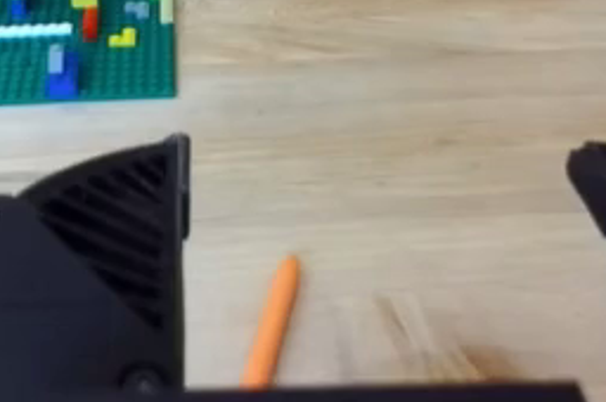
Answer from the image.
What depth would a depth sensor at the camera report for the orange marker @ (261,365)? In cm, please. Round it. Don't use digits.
Thirty-four centimetres

